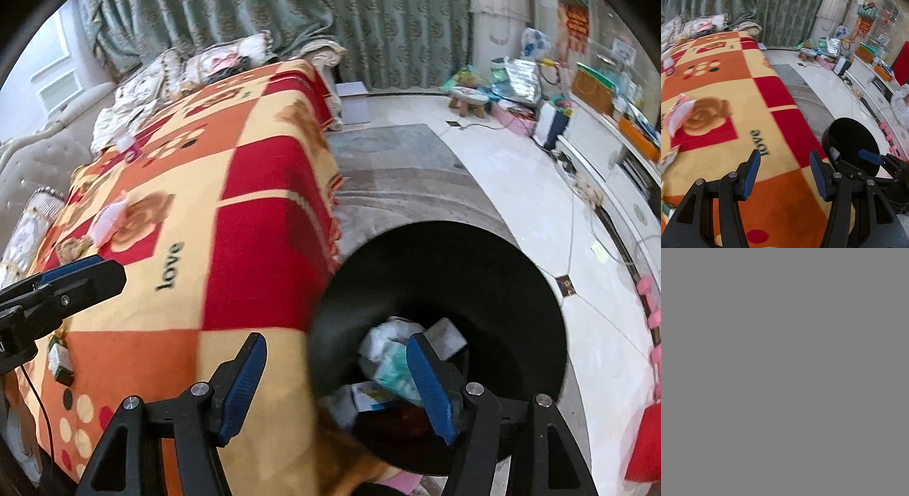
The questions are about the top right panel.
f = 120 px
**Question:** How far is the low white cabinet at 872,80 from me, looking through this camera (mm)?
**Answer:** 1139 millimetres

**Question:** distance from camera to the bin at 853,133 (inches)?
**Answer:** 13.6 inches

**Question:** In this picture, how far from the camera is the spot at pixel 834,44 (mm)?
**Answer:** 1459 millimetres

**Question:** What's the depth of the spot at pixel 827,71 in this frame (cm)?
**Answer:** 157.8 centimetres

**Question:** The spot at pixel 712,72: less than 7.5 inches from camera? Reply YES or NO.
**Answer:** NO

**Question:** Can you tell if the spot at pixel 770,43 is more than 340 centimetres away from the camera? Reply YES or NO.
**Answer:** NO

